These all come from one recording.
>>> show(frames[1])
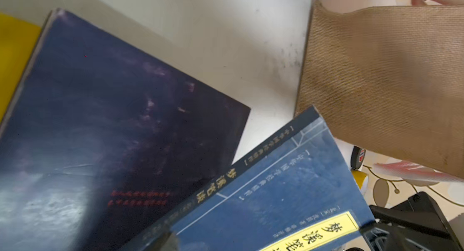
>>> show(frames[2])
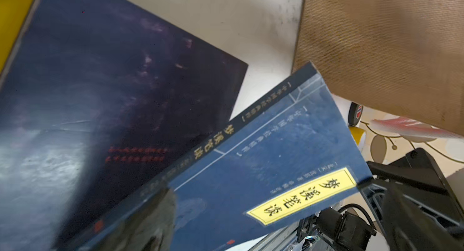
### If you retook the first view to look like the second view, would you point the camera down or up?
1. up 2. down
2. down

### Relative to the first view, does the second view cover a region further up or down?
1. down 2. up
1. down

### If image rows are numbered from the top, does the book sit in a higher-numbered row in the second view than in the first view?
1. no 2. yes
1. no

